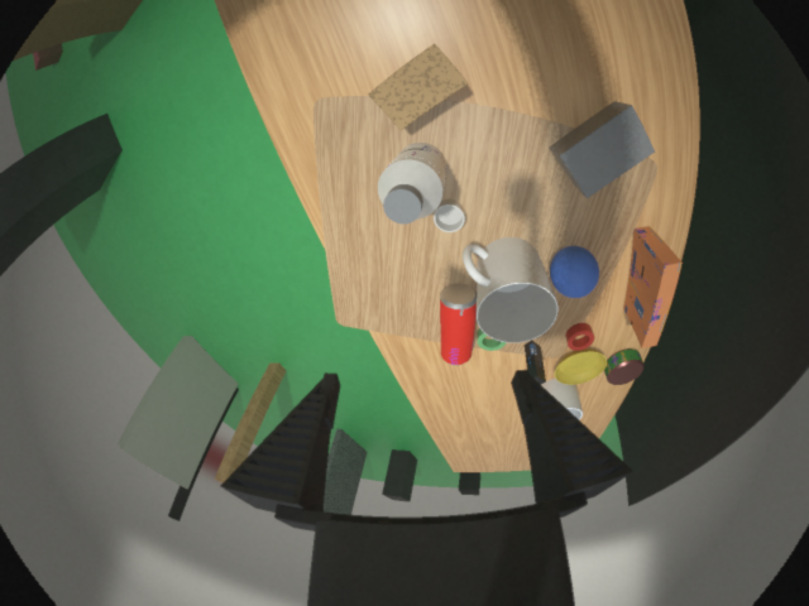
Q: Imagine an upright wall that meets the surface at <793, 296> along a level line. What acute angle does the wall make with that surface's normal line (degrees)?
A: 90
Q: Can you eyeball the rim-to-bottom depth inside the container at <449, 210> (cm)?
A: 1.7
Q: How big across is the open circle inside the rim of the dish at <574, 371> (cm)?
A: 10.4
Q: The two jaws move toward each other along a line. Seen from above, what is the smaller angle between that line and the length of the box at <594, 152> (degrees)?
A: 47
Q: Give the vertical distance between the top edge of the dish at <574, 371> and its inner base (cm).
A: 1.6
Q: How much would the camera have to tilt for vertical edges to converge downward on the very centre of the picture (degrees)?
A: 44
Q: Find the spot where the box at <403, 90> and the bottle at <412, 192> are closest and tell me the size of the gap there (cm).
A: 2.0
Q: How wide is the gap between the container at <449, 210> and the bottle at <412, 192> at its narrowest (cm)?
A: 1.9
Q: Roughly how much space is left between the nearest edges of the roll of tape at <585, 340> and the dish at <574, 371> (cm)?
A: 1.0
